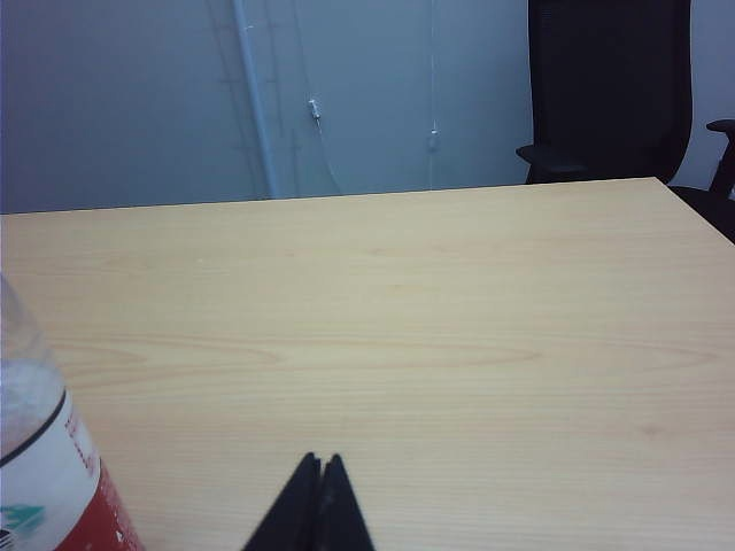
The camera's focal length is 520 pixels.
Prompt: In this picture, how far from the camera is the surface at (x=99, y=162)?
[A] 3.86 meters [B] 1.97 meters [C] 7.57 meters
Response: [B] 1.97 meters

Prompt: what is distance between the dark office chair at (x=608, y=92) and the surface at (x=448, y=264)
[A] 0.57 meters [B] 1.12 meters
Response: [B] 1.12 meters

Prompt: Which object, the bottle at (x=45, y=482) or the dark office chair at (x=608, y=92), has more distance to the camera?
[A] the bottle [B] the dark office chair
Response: [B] the dark office chair

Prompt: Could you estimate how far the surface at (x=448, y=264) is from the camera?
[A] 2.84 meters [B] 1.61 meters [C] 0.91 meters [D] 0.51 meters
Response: [D] 0.51 meters

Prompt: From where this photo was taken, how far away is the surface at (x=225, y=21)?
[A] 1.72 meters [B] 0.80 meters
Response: [A] 1.72 meters

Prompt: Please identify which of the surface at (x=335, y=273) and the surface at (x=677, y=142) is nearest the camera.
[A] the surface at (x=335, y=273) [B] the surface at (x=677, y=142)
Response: [A] the surface at (x=335, y=273)

